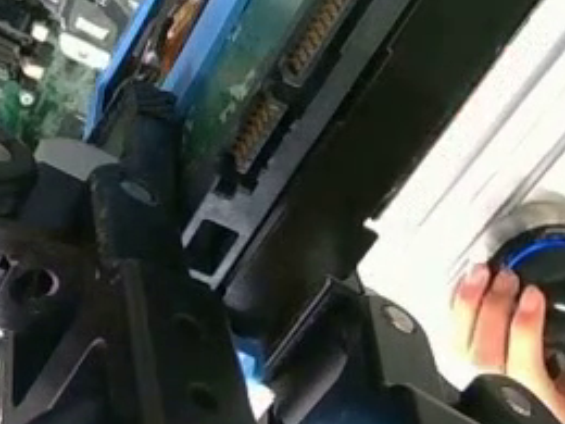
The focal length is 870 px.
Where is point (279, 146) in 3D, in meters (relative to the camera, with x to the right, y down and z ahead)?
(-0.001, -0.009, 0.125)

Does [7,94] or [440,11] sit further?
[7,94]

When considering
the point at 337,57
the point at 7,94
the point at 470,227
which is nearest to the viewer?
the point at 337,57

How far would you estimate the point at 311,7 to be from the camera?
12.0 cm

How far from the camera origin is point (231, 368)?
88 millimetres

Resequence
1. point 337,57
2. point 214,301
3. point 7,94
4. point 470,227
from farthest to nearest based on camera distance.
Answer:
point 470,227 > point 7,94 > point 337,57 > point 214,301

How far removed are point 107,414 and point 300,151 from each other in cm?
5.5

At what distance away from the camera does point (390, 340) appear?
0.123 meters

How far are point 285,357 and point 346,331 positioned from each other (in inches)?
0.45

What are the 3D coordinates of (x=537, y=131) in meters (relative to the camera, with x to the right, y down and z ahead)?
(0.140, -0.045, 0.504)

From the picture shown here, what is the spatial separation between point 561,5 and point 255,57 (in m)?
0.374

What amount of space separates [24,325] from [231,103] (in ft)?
0.157

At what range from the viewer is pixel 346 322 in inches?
5.16

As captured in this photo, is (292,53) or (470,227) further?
(470,227)

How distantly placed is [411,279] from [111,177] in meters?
0.445

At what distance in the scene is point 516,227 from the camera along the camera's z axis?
523 millimetres

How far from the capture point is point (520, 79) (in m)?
0.486

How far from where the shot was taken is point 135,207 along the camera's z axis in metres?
0.114

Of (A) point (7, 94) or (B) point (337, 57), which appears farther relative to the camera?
(A) point (7, 94)

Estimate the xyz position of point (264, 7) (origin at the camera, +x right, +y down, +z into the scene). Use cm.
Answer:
(-0.3, -3.2, 13.6)

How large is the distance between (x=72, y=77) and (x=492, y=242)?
0.866 feet

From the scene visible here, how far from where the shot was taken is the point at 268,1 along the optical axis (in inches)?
5.32

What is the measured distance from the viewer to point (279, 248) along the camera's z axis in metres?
0.133
